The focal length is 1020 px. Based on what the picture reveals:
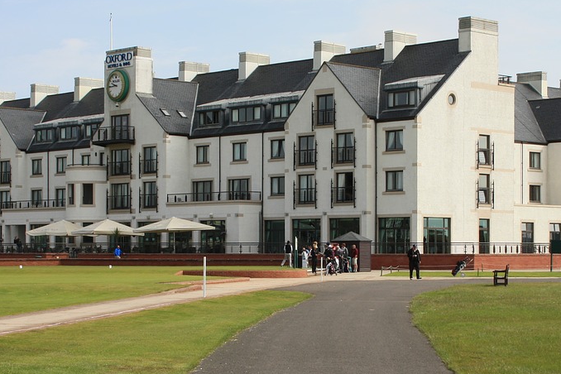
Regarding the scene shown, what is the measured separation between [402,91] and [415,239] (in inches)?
436

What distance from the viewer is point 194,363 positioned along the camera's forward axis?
720 inches

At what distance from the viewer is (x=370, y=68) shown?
257 feet

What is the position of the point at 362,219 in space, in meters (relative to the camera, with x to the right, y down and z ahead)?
(5.92, 2.35, 73.51)

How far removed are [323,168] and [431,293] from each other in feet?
125

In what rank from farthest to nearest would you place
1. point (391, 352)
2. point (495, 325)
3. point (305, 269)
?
point (305, 269) > point (495, 325) > point (391, 352)

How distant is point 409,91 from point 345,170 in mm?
7293

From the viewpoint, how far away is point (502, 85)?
76.7 metres

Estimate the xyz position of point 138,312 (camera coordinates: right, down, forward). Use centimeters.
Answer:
(-405, 358, 2919)

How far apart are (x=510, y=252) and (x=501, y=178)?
19.6ft

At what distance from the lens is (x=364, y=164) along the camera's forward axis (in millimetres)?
73579

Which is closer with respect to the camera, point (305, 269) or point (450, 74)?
point (305, 269)

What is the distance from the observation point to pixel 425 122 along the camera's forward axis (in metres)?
72.1

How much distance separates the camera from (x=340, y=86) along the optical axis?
75045mm

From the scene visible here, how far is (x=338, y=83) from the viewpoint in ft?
247

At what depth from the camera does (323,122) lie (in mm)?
76477

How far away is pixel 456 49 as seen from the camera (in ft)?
246

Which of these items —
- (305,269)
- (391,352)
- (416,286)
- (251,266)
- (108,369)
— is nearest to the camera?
(108,369)

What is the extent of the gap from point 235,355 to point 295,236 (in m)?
58.4

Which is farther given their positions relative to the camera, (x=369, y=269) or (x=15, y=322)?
(x=369, y=269)

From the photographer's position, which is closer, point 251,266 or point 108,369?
point 108,369

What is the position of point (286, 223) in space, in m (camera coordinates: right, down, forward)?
(0.48, 2.82, 78.36)

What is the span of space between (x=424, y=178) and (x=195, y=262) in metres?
17.2
